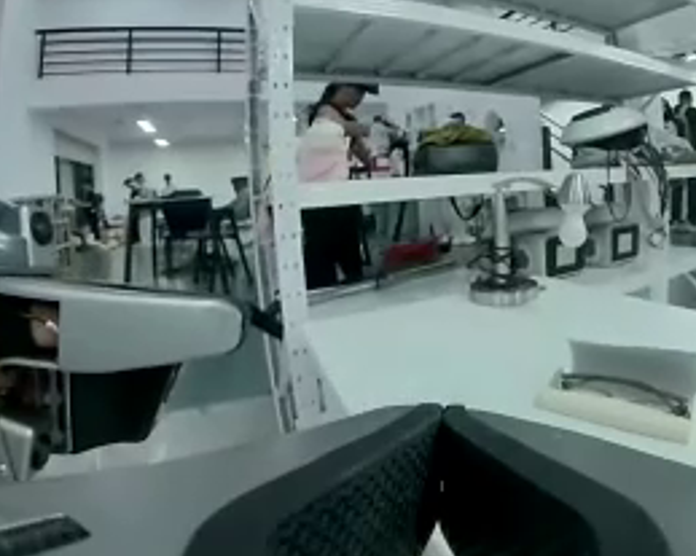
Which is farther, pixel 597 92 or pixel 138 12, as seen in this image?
pixel 138 12

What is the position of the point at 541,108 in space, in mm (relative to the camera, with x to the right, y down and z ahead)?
(2034, -1794, 3728)

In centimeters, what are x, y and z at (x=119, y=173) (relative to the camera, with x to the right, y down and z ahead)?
(-342.3, -141.2, 575.1)

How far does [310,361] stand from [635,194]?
1.236 meters

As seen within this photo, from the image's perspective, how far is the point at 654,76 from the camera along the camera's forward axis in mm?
1151

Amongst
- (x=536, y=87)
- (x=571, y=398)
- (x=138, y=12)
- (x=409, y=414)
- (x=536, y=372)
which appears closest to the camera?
(x=409, y=414)

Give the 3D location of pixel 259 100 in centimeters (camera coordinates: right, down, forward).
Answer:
(-31.0, -56.9, 127.2)

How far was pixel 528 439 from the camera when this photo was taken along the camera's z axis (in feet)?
0.303

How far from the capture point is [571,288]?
802 mm

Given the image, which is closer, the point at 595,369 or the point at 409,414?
the point at 409,414

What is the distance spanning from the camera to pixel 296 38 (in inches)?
39.56

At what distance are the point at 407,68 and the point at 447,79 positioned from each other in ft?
0.757

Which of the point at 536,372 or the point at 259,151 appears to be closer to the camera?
the point at 536,372

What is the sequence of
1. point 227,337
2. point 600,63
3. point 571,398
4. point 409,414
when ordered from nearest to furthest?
point 409,414
point 227,337
point 571,398
point 600,63

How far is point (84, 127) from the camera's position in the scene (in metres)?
5.571

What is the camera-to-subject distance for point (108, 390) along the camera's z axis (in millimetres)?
193

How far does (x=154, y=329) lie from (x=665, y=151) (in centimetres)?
168.2

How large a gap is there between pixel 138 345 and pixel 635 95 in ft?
7.153

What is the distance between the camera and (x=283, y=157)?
0.782 metres

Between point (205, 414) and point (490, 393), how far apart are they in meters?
1.390

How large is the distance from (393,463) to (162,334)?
0.387 ft

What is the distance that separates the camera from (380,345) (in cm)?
66.9

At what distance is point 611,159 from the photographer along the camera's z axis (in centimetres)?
108.4
